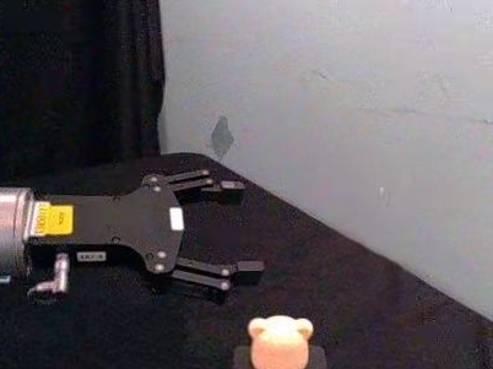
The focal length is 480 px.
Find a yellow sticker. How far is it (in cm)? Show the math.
Position in the image: (53, 220)
Opposite edges: (34, 219), (72, 219)
Apparent span = 72 - 34 = 38 px
Actual span: about 2.3 cm
Distance = focal length * actual span / apparent span = 480 * 2.3 / 38 = 29.1 cm
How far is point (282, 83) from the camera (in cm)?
63.4
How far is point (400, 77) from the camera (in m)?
0.484
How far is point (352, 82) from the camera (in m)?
0.537
